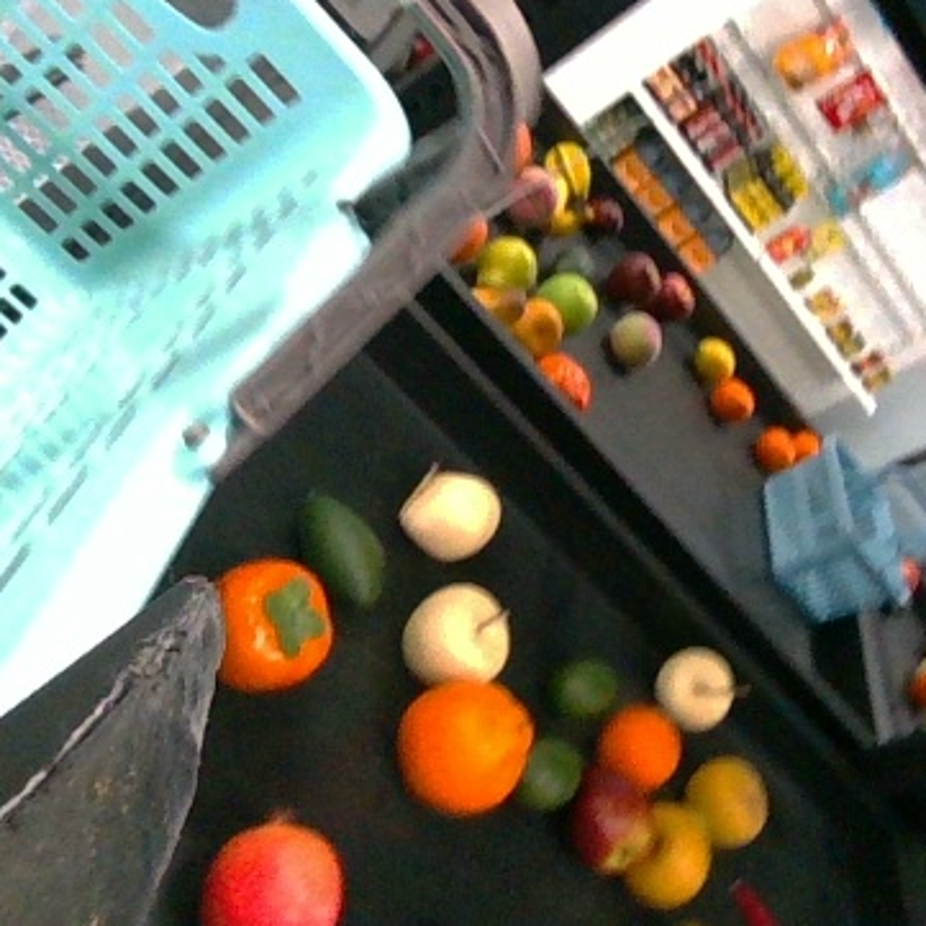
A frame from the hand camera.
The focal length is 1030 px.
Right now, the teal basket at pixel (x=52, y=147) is forty-five centimetres from the gripper tips.
